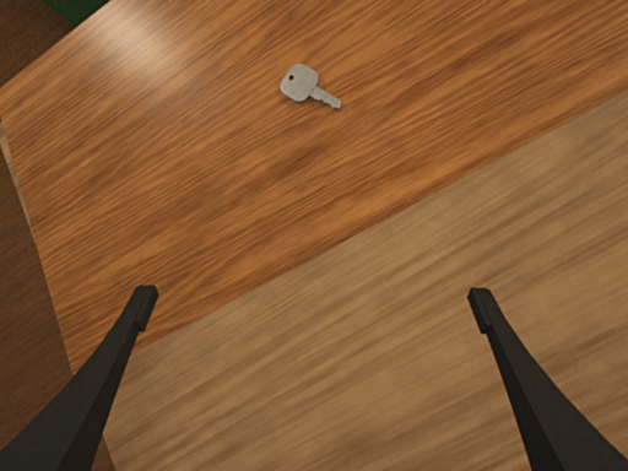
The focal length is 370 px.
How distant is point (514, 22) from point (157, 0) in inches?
11.28

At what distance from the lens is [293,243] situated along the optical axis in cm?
26.0

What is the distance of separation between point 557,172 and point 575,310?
0.264 ft

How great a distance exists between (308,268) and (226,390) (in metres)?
0.10

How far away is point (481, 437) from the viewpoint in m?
0.21

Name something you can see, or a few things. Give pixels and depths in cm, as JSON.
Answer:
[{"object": "key", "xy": [306, 87], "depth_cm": 26.8}]

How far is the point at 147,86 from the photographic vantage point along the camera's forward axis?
31.4cm

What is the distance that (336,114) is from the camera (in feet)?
0.86

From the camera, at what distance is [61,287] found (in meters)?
0.32

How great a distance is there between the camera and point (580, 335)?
0.21m

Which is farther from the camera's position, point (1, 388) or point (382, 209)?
point (1, 388)

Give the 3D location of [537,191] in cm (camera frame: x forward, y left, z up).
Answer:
(22.1, -13.3, 2.6)

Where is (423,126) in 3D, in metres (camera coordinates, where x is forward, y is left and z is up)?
(0.244, -0.072, 0.072)

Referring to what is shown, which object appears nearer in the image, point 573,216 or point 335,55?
point 573,216

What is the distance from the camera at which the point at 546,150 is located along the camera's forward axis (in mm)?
222

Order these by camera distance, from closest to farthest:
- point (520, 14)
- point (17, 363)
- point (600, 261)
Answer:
point (600, 261), point (520, 14), point (17, 363)

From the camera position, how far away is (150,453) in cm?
27.3

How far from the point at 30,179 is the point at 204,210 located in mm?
189
